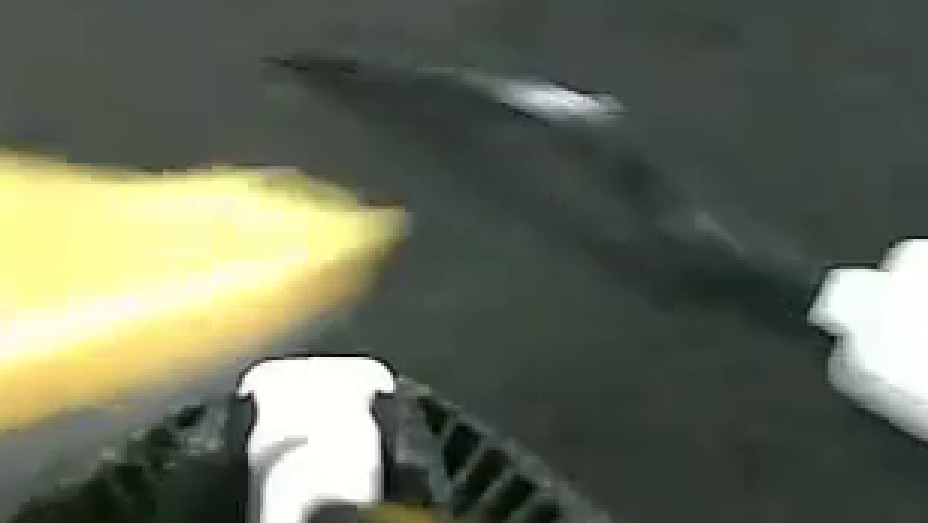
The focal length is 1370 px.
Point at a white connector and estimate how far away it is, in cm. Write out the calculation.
Location: (315, 448)
Opposite edges: (253, 493), (380, 495)
Size in pixels = sqrt((380 - 253)**2 + (495 - 493)**2) = 127 px
Actual size ~ 1.1 cm
Distance from the camera = focal length * actual size / size in pixels = 1370 * 1.1 / 127 = 11.9 cm
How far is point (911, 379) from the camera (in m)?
0.24
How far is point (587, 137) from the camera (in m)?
0.28
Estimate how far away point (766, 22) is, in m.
0.29
